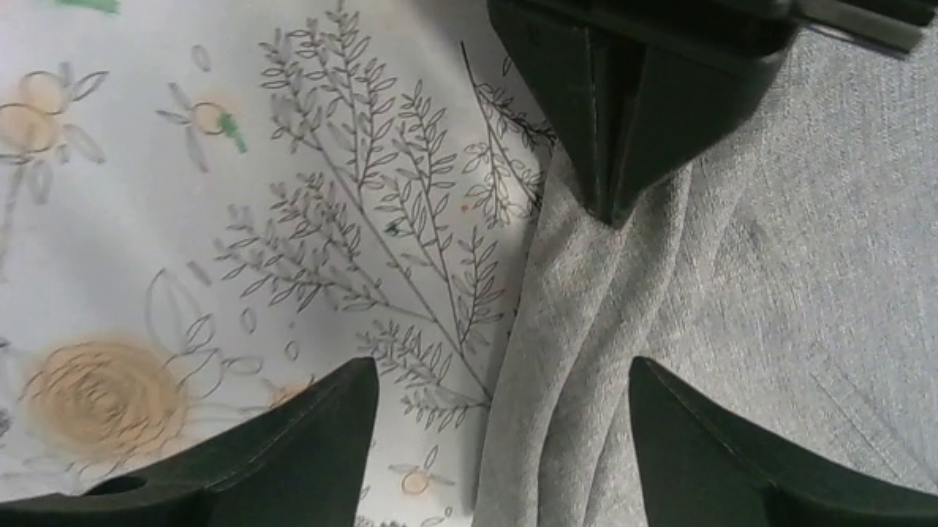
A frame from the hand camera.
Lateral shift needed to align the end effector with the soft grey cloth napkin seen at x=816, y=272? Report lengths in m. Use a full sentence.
To line the gripper up with the soft grey cloth napkin seen at x=816, y=272, it needs to move 0.115m right.
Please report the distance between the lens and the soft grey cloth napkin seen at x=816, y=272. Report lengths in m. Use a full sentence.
In this image, the depth of the soft grey cloth napkin seen at x=816, y=272 is roughly 0.227m.
